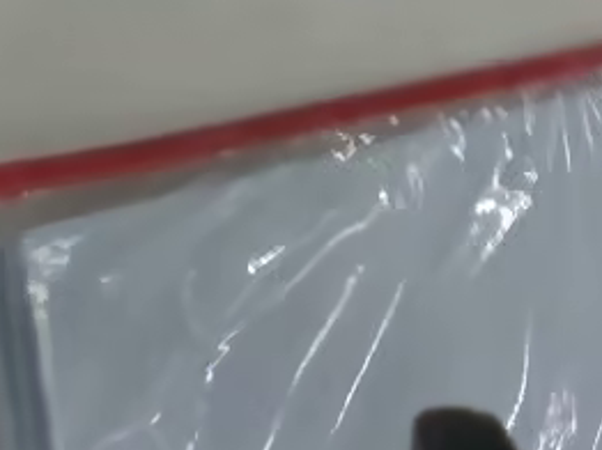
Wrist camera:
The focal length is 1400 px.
Quick one: how much further out is pixel (522, 132) than pixel (205, 145)? No need to be exact. Tell me briefly. The additional distance from the camera to pixel (522, 132), beyond pixel (205, 145), is 6 cm.
Guess how far the bag at pixel (396, 357) is from the lens. No need to be exact. Tell me briefly. From the lens, the bag at pixel (396, 357) is about 43 cm away.
So how far away from us is pixel (155, 21) in this picture? No need to be exact. Tell me briefly. Pixel (155, 21) has a depth from the camera of 40 cm.
How far back from the lens is pixel (168, 405)? No need to be exact. Tell me briefly. From where the picture was taken, pixel (168, 405) is about 39 cm away.
